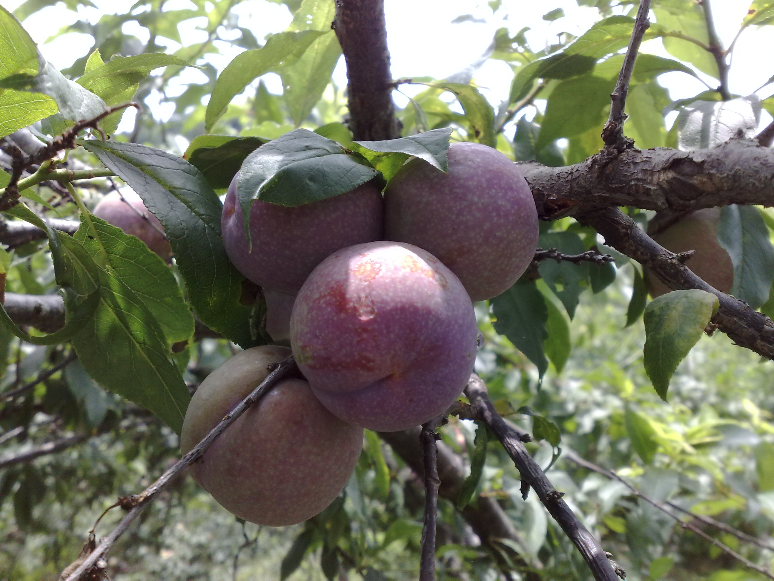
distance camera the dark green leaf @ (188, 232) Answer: 187 millimeters
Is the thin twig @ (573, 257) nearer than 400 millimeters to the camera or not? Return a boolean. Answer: true
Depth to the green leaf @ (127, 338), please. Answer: 211 millimeters
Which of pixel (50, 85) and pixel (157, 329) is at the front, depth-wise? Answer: pixel (50, 85)
